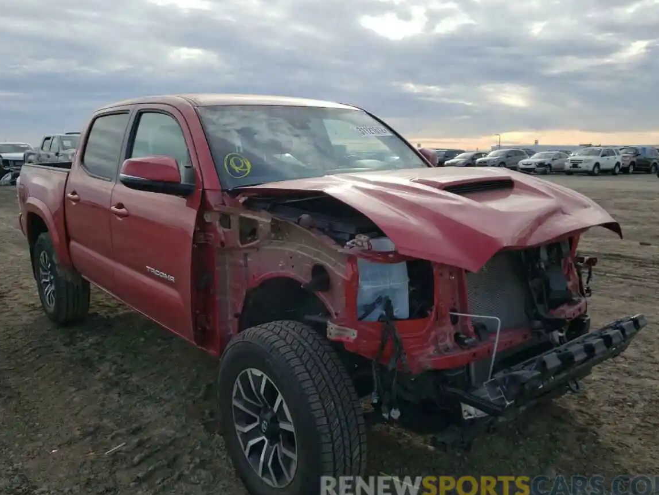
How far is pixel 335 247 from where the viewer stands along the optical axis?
2529 millimetres

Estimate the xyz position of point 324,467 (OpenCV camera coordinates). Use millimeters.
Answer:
(-22, 889, 2393)

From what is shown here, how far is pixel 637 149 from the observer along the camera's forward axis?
34.0 m

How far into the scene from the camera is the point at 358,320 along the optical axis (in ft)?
8.25

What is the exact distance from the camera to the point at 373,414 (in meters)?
2.64

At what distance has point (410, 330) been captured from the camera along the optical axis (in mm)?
2477

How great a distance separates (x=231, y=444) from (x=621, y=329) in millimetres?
2065

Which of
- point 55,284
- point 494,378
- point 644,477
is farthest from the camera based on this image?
point 55,284

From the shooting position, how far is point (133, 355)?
15.7ft

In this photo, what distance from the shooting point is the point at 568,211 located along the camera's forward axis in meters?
2.92

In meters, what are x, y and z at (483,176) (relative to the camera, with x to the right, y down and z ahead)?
(0.79, -0.36, 3.02)

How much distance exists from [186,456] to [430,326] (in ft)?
5.51

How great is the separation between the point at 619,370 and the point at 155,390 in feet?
10.9

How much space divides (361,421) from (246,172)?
61.2 inches

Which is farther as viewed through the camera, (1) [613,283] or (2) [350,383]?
(1) [613,283]

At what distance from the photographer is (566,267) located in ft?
10.6

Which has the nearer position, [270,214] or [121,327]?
[270,214]

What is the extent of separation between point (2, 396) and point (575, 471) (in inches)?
146

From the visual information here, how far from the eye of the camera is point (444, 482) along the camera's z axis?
9.89 ft

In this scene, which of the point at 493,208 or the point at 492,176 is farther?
the point at 492,176

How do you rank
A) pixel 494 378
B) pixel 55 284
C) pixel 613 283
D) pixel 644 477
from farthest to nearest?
1. pixel 613 283
2. pixel 55 284
3. pixel 644 477
4. pixel 494 378

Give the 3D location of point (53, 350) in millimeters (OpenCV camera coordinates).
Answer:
(-2322, 863, 4968)

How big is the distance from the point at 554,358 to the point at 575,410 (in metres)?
1.35
